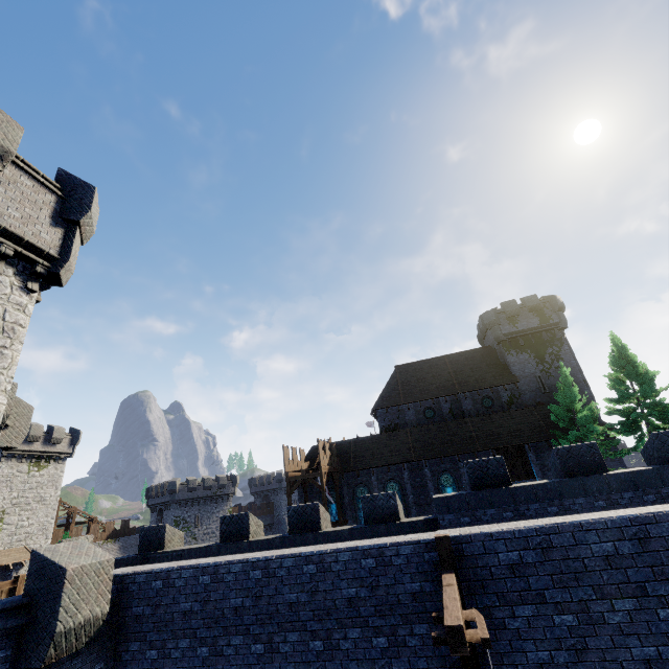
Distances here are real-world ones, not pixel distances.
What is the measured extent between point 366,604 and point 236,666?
3.54 metres

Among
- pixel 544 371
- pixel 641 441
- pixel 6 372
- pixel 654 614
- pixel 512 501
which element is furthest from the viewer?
pixel 544 371

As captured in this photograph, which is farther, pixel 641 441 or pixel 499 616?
pixel 641 441

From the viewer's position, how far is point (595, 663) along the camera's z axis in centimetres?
650

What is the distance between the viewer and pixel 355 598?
792 centimetres

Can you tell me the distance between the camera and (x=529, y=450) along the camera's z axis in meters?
29.1

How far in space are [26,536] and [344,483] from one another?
3433cm

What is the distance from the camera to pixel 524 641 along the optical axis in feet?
22.6

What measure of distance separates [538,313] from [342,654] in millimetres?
37221

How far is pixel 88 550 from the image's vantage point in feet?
29.5

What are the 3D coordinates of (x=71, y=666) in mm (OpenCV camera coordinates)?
(-6257, 7899, 7961)

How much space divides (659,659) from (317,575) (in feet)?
22.5

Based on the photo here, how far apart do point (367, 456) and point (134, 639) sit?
26.2 m

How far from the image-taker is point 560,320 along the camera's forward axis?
3516 centimetres

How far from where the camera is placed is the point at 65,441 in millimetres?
40875

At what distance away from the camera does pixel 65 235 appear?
11.4 m

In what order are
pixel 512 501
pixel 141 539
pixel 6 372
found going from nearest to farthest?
pixel 6 372 < pixel 512 501 < pixel 141 539

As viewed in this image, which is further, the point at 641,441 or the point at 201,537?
the point at 201,537

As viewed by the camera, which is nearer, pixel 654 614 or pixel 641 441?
pixel 654 614

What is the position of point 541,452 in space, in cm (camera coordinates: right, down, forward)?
(1817, 1030, 2930)

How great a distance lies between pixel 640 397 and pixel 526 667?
3062 cm

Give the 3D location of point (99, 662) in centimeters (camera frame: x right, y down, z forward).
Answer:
(-601, 839, 856)

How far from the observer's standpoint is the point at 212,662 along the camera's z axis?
823cm
